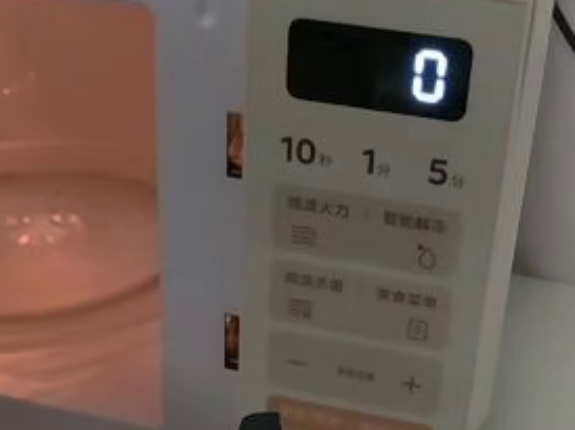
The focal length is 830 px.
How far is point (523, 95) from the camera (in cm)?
23.8
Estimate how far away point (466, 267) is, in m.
0.249
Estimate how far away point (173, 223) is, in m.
0.264
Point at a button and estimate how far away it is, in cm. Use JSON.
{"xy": [393, 380], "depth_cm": 26.8}
